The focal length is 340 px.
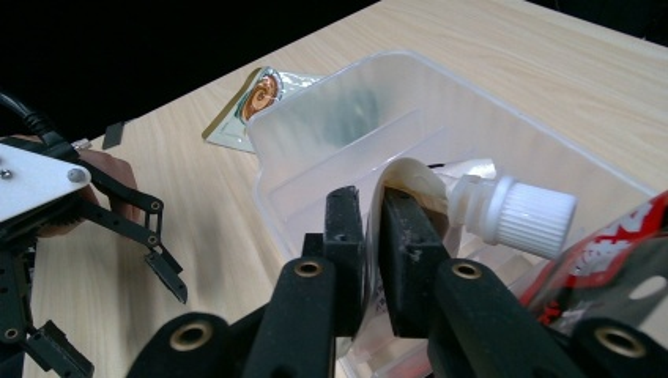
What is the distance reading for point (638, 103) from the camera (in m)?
0.289

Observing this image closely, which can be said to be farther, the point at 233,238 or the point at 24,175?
the point at 233,238

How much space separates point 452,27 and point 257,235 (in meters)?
0.345

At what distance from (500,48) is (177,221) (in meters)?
0.380

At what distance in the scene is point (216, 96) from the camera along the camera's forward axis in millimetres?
429

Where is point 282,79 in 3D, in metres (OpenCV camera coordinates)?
(-0.056, -0.120, 0.374)

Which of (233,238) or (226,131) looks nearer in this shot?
(233,238)

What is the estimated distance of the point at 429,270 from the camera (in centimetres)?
7.1

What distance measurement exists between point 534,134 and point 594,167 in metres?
0.032

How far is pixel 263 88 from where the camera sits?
0.376 m

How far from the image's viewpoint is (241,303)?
24.8 cm

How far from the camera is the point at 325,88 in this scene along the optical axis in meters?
0.240

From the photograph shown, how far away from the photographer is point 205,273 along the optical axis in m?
0.270

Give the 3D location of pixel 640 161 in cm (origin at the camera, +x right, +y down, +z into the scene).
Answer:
(23.0, -2.1, 25.5)

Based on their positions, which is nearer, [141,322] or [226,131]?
[141,322]

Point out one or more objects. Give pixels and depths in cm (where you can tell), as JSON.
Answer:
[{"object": "bin", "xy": [473, 87], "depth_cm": 20.1}, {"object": "ribbed white cap", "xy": [526, 216]}, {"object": "red packet", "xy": [615, 243], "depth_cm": 10.1}, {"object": "cream spouted pouch", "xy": [408, 178]}]

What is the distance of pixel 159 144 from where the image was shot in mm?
391

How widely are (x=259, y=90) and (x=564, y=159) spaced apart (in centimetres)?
30.3
